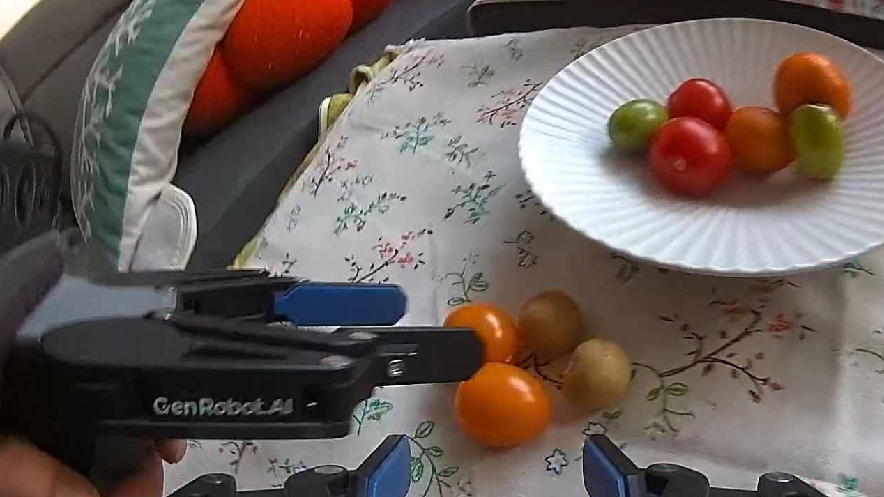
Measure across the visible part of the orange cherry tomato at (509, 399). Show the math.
Physical size ≈ 3.3 cm
Edges: (467, 434), (536, 379)
Size in pixels = sqrt((536 - 467)^2 + (434 - 379)^2) = 88 px
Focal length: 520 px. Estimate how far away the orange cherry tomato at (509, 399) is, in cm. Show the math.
Depth = focal length * physical size / size in pixels = 520 * 3.3 / 88 = 19.5 cm
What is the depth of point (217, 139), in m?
0.475
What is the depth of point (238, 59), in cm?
42.5
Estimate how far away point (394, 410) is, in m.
0.235
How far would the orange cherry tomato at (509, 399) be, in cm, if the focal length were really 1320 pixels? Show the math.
Depth = focal length * physical size / size in pixels = 1320 * 3.3 / 88 = 49.5 cm
